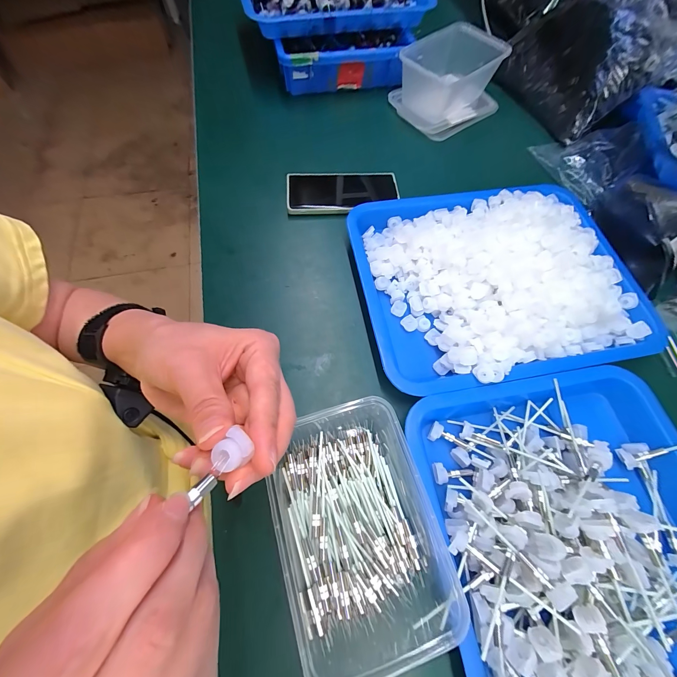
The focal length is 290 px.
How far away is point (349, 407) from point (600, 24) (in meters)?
0.665

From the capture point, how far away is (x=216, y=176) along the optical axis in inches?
17.33

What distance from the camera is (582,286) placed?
31.0 cm

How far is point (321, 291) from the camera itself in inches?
14.29

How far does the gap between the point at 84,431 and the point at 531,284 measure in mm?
410

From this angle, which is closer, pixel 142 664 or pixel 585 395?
pixel 142 664

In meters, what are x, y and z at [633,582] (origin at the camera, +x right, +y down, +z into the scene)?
(0.216, 0.179, 0.209)

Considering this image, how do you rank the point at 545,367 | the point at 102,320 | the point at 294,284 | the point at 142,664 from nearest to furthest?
the point at 142,664 < the point at 102,320 < the point at 545,367 < the point at 294,284

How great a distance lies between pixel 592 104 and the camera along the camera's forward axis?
0.442m

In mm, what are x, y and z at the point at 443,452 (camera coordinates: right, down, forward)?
(106, 115, 287)

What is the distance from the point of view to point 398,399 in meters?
0.304

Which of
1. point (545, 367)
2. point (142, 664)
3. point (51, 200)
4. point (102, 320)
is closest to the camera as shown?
point (142, 664)

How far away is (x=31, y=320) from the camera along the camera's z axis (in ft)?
0.737

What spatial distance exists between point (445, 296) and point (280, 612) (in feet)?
1.122

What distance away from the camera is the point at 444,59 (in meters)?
0.474

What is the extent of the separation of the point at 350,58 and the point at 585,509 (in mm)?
657

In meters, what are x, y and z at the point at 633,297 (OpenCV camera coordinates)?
(0.348, -0.049, 0.337)

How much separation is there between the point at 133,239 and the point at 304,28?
1121 mm

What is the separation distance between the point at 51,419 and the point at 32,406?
0.013 meters

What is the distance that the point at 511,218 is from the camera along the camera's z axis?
351 millimetres

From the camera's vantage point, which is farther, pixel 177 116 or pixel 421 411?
pixel 177 116

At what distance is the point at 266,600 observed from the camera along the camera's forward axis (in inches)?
9.47

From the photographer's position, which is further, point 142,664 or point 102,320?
point 102,320
